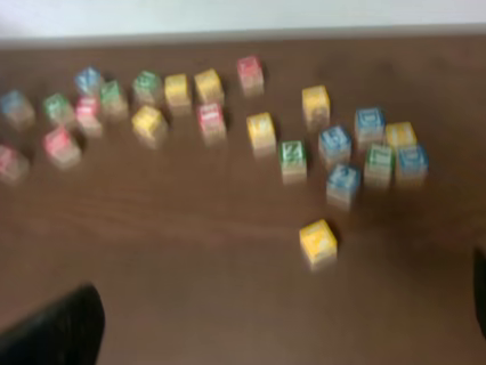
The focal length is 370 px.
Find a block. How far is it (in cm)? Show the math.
Pixel: (320, 246)
Edge pixels: (304, 252), (333, 237)
Apparent span = √((333 − 304)² + (252 − 237)²) = 33 px
True span ≈ 3.4 cm
Distance from the camera = focal length × true span / apparent span = 370 × 3.4 / 33 = 38.1 cm
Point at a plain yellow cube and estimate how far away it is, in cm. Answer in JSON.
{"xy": [401, 134], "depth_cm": 43.9}
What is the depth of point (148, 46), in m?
0.603
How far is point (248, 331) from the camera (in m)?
0.373
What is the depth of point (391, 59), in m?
0.539
